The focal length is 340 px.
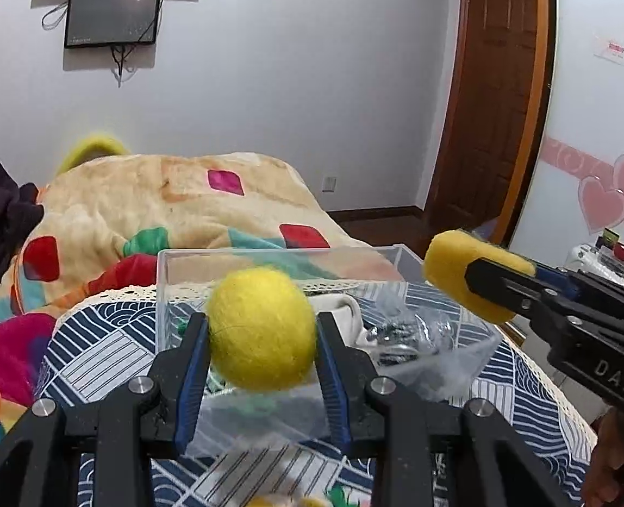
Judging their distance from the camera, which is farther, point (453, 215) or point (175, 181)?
point (453, 215)

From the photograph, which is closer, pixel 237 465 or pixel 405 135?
pixel 237 465

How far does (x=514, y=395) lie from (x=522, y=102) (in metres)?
1.95

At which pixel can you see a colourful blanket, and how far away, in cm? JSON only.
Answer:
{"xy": [155, 202], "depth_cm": 63.9}

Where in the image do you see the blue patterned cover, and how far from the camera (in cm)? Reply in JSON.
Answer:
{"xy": [100, 349], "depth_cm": 23.6}

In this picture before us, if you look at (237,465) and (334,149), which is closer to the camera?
(237,465)

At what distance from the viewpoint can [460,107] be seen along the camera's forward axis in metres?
1.97

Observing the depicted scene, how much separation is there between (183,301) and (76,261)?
0.35m

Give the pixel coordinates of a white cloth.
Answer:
(339, 308)

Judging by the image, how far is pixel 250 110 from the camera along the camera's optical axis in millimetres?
1504

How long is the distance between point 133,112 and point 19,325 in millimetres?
1199

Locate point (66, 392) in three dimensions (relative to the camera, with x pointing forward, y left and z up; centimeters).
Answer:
(18.9, 18.3, -11.1)

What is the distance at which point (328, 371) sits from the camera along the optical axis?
0.09 m

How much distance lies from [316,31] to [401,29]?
638mm

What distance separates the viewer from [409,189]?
2394mm

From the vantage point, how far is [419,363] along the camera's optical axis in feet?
0.67

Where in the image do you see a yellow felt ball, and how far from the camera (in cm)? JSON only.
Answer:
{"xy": [261, 329], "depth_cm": 10.4}

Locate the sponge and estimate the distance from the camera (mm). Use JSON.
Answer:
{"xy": [454, 267], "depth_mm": 169}

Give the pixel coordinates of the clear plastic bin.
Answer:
(176, 267)

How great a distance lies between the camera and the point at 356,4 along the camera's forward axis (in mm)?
1456

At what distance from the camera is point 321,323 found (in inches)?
4.48

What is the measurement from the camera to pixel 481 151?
1.90m

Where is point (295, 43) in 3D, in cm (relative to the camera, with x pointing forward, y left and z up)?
(143.0, 5.0, 104.0)
